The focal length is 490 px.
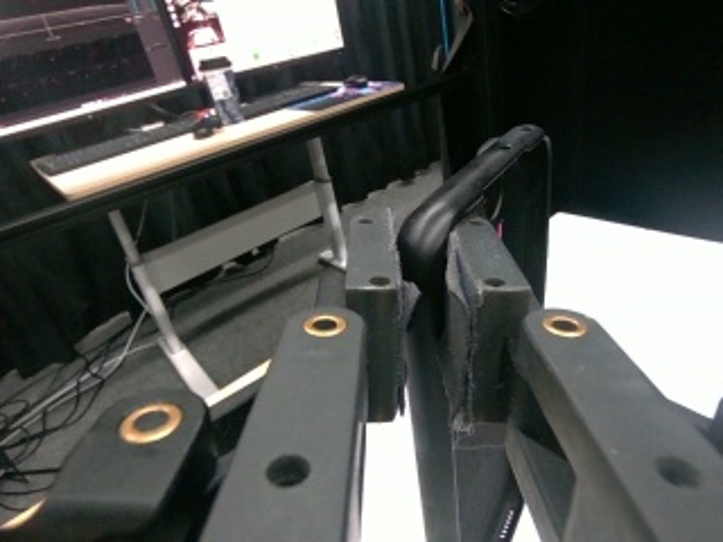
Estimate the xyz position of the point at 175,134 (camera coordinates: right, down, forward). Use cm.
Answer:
(-53.0, -39.1, 141.4)

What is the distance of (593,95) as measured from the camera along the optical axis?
4.185 feet

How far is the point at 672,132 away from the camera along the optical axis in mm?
1133

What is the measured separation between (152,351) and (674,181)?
5.818ft

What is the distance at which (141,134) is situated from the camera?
4.830 ft

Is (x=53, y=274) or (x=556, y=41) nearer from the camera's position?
(x=556, y=41)

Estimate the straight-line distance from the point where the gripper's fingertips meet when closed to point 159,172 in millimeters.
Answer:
1058

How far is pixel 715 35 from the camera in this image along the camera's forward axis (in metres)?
0.97

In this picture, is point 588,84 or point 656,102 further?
point 588,84

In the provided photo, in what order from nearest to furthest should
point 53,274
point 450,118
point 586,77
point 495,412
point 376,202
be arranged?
point 495,412
point 586,77
point 450,118
point 53,274
point 376,202

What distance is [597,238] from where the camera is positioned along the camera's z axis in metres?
0.63

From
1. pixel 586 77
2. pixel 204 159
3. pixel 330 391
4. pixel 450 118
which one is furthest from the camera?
pixel 450 118

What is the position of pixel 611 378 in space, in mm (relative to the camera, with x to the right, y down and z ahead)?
(33, 14, 63)

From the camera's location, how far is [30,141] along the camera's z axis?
1653 mm

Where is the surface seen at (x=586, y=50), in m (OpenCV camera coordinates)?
(0.584, -0.572, 1.238)

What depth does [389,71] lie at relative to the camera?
2456 millimetres

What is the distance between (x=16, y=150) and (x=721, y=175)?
2055 mm

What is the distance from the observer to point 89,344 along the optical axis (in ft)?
6.46

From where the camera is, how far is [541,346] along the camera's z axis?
70 mm

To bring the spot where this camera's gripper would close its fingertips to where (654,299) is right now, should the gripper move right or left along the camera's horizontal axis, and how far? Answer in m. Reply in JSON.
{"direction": "right", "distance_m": 0.295}

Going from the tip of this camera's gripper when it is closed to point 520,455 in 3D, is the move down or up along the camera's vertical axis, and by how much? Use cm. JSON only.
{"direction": "down", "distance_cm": 2.3}

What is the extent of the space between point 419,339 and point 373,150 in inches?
100.30

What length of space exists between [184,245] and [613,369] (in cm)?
178.7

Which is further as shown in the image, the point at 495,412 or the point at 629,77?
the point at 629,77

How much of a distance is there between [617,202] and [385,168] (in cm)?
148.4

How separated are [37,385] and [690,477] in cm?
217.1

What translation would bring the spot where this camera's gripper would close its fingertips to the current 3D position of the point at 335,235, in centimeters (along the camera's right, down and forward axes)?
(-11.8, -14.8, 187.7)
